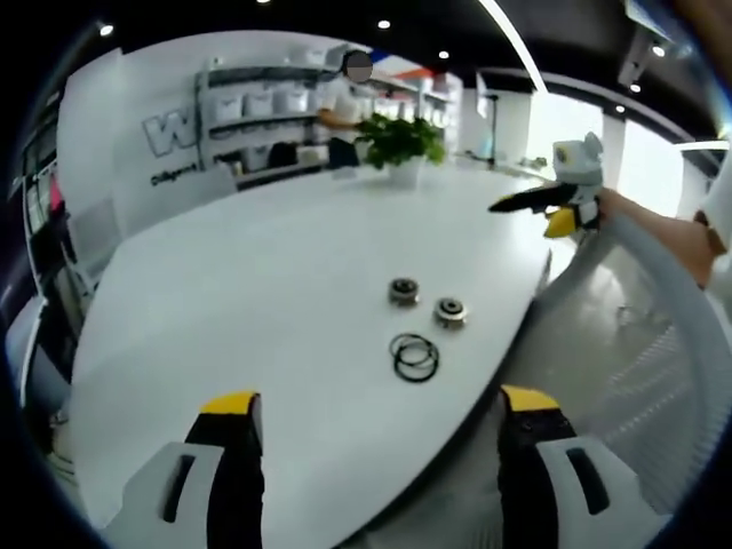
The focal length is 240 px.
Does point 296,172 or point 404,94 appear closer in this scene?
point 296,172

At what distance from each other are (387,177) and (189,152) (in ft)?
6.869

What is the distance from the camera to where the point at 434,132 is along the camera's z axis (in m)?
0.801

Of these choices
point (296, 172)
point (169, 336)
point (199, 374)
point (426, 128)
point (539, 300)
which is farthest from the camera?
point (296, 172)

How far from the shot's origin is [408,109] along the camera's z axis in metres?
2.996

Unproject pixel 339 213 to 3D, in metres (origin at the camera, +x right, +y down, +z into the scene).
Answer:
(-0.092, -0.179, 0.619)

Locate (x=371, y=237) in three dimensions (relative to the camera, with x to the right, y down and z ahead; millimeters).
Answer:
(-6, -89, 487)

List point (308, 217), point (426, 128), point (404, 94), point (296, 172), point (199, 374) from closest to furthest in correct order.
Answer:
point (199, 374)
point (308, 217)
point (426, 128)
point (296, 172)
point (404, 94)

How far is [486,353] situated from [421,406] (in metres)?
0.099

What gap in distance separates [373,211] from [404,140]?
37.0cm

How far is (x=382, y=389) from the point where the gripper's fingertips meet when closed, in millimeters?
102

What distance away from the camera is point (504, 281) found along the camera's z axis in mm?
357

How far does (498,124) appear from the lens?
12.884 feet

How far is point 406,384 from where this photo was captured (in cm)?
21.3

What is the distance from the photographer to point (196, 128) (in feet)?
5.018

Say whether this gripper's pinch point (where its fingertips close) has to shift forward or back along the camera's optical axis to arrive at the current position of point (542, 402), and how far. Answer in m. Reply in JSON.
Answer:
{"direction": "back", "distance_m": 0.040}

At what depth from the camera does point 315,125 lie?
8.031ft

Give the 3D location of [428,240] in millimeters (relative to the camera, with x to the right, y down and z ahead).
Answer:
(109, -82, 480)

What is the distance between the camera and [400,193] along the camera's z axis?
31.75 inches

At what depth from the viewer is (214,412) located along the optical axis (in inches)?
3.00

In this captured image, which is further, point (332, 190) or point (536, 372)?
point (332, 190)

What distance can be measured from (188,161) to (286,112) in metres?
1.096

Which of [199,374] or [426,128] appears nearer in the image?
[199,374]

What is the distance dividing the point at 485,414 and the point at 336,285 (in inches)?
10.02

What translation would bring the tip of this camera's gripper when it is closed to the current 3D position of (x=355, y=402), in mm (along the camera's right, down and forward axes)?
(-21, 49, 82)

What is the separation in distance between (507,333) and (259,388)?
11.21 inches

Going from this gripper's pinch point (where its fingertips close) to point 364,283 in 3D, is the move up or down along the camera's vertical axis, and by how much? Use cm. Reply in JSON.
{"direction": "up", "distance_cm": 5.6}
